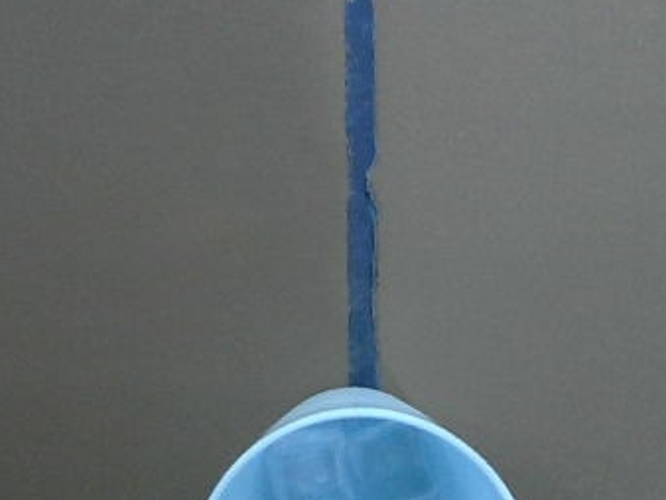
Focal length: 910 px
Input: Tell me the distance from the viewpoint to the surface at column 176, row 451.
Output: 290 mm
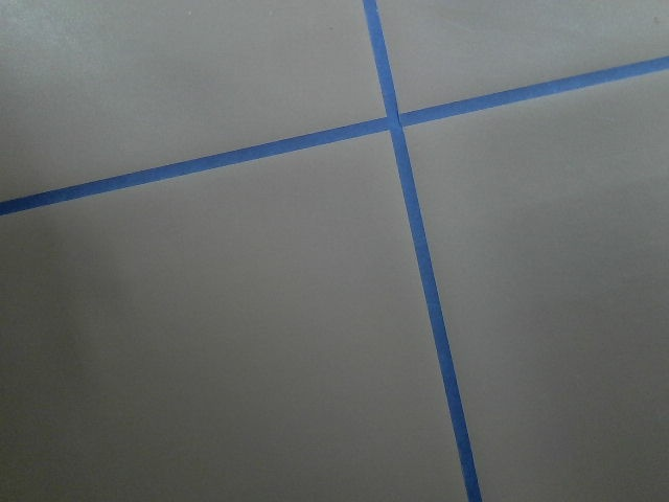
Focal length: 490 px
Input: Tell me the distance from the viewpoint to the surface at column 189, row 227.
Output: 368 mm
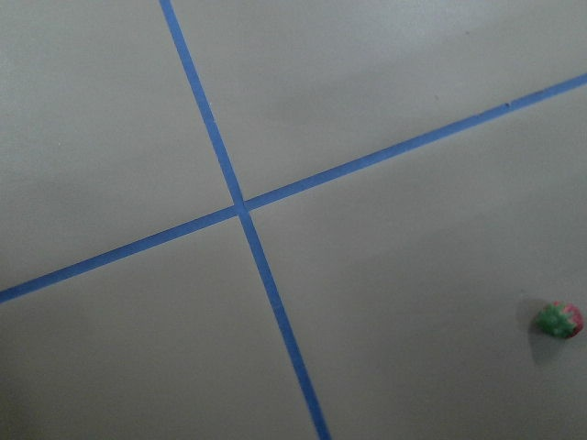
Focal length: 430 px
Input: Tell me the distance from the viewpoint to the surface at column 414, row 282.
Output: 377 mm
